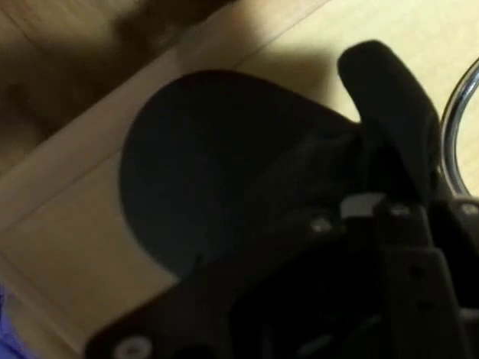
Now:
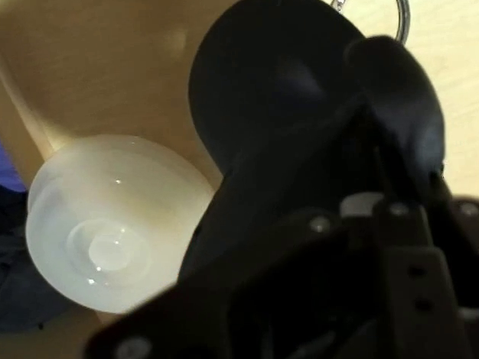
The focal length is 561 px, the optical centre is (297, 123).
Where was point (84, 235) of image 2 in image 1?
out of view
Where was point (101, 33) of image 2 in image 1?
hidden
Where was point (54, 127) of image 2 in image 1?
out of view
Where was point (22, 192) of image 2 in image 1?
out of view
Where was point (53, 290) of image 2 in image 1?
out of view
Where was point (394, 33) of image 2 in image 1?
out of view
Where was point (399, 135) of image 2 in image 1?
moved
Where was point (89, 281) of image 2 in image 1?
out of view
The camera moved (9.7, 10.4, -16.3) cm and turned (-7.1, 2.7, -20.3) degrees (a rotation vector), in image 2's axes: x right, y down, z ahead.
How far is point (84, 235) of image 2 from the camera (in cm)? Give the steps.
In image 1: out of view, so can't triangulate
Depth by eye ≈ 52.8 cm
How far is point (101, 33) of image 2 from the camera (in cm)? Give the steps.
In image 1: hidden, so can't triangulate
Depth by eye ≈ 50.2 cm
